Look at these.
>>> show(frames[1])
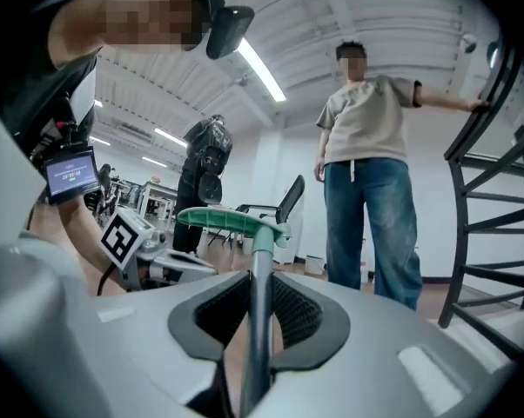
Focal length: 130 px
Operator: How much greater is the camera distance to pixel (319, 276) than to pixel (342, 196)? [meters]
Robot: Estimated 0.784 metres.
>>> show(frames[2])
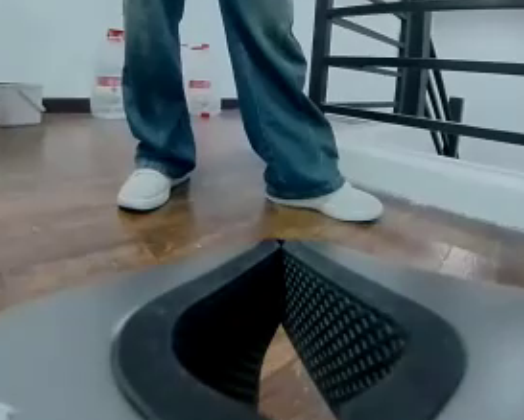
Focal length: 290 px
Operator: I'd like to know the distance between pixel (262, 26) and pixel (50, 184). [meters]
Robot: Somewhere around 0.635 metres.
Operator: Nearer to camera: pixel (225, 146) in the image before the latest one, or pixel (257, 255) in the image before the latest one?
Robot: Pixel (257, 255) in the image before the latest one is the nearer one.
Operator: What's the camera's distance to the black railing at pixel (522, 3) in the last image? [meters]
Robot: The black railing at pixel (522, 3) in the last image sits about 0.426 metres away.
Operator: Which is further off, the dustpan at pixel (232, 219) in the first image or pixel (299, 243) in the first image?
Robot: Pixel (299, 243) in the first image is the more distant one.
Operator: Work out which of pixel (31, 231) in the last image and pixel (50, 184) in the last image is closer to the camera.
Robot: That's pixel (31, 231) in the last image.
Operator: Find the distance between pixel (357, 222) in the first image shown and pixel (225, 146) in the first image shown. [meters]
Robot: Around 1.284 metres.
